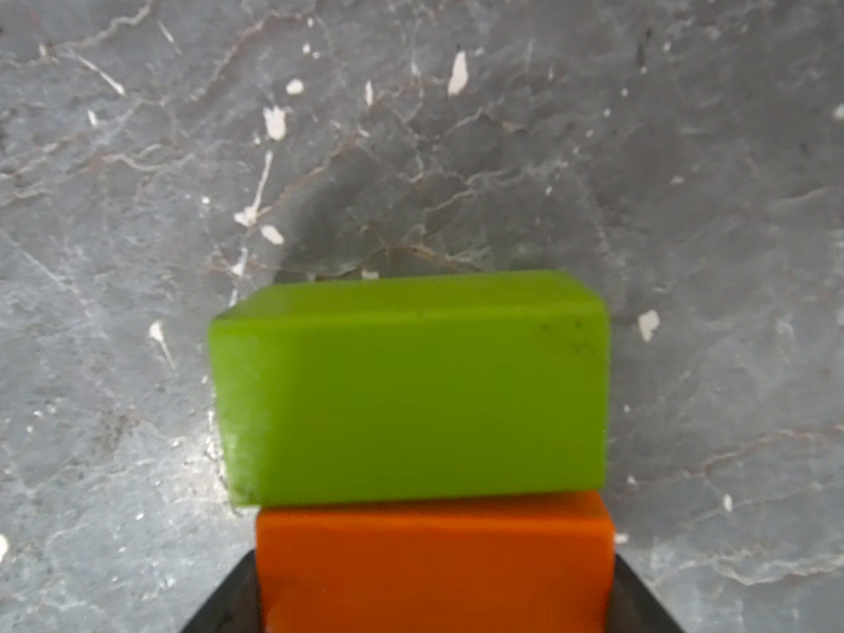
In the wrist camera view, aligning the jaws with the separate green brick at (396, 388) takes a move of 0.3 in to the left and 1.7 in up.
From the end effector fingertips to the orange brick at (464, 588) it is 0.6 in.
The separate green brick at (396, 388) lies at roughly 3.0 in from the camera.
